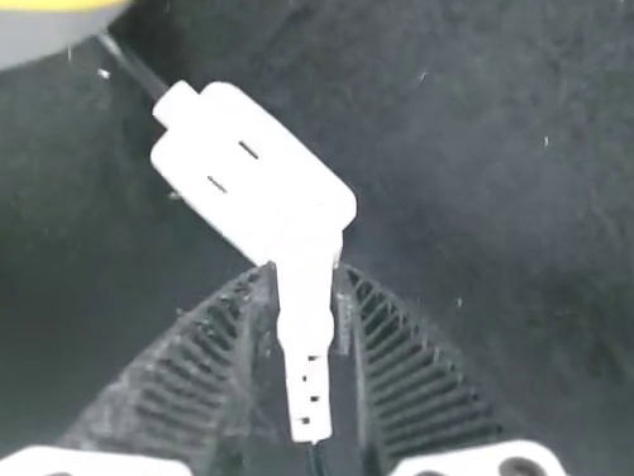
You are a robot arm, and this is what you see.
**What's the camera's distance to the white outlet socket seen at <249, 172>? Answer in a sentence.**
The white outlet socket seen at <249, 172> is at a depth of 146 millimeters.

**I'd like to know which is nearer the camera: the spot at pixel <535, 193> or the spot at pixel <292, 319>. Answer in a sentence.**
Between the spot at pixel <535, 193> and the spot at pixel <292, 319>, the one closer to the camera is the spot at pixel <292, 319>.

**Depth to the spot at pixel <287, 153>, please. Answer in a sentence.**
From the viewpoint of this photo, the spot at pixel <287, 153> is 146 millimeters away.

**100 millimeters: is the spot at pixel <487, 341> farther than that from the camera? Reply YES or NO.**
YES

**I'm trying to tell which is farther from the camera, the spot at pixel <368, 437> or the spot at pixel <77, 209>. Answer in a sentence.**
Between the spot at pixel <368, 437> and the spot at pixel <77, 209>, the object deeper in the scene is the spot at pixel <77, 209>.

